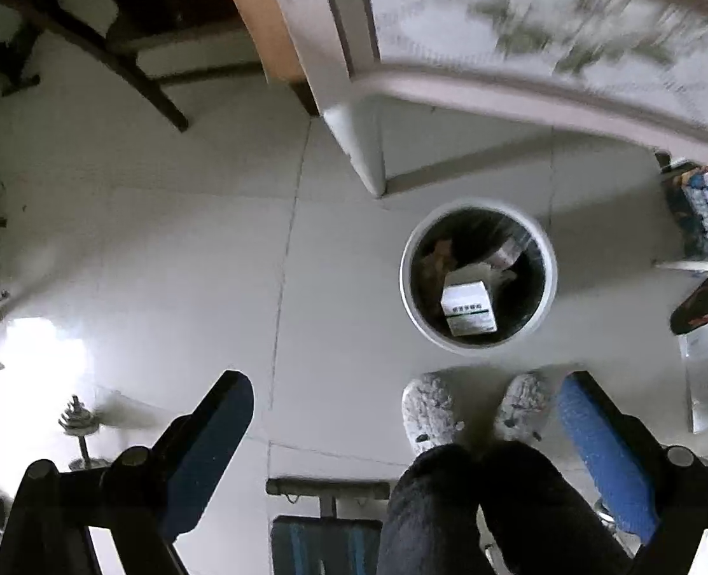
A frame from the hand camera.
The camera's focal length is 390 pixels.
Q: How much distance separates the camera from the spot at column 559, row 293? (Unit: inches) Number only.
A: 31.9
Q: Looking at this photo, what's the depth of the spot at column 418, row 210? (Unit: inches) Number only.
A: 33.6
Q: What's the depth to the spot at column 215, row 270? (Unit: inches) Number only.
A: 36.0
